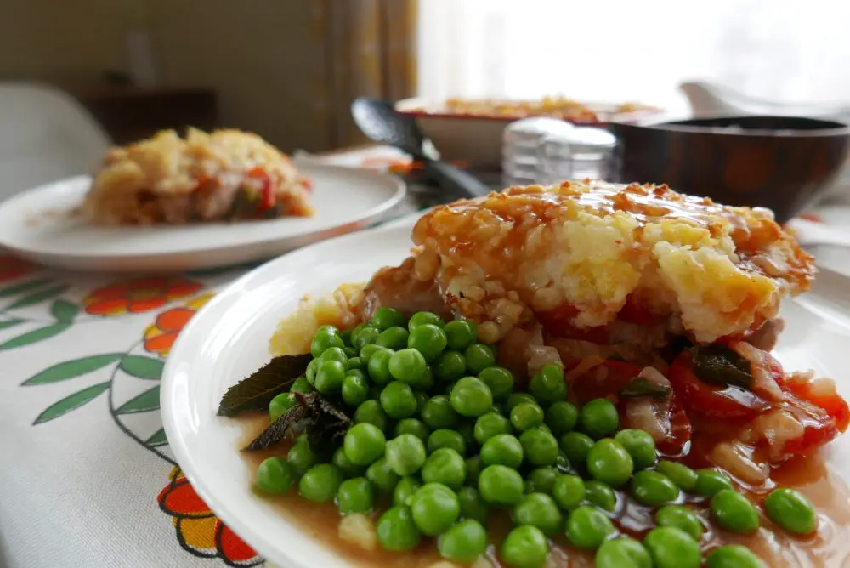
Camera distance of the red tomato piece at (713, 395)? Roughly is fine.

23 cm

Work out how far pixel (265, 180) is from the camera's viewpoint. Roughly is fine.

41 cm

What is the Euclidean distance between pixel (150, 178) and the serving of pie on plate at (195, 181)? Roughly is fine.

2 cm

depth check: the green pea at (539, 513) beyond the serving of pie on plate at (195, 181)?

nope

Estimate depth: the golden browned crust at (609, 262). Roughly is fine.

23 cm

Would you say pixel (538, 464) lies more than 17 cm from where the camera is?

yep

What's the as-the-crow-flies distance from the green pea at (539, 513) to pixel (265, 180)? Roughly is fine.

26 cm

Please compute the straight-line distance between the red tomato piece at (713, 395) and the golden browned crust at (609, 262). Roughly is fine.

5 cm

